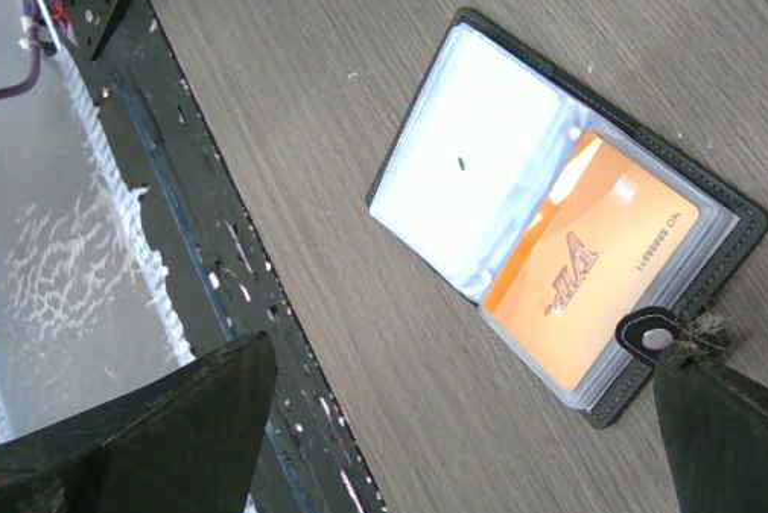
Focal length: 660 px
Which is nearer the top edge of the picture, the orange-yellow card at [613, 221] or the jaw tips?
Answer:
the orange-yellow card at [613, 221]
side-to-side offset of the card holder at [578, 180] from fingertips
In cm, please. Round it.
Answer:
4 to the right
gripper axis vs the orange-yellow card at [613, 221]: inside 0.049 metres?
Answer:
no
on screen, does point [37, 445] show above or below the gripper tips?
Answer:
below
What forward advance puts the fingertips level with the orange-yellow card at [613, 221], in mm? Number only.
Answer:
85
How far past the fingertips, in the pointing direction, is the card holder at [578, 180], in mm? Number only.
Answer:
103
